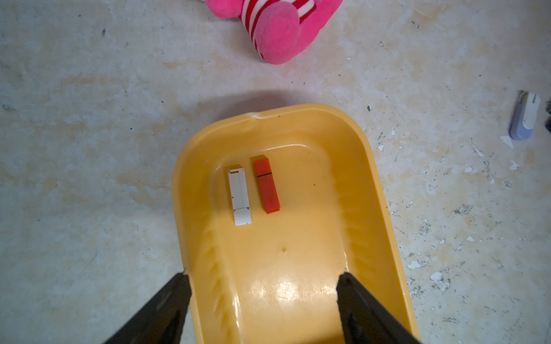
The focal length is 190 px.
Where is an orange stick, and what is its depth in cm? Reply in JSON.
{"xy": [267, 186], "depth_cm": 20.6}
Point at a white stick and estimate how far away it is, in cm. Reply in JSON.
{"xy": [239, 197], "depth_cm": 20.2}
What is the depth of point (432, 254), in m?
0.22
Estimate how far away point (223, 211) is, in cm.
20.7
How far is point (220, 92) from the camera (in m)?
0.22
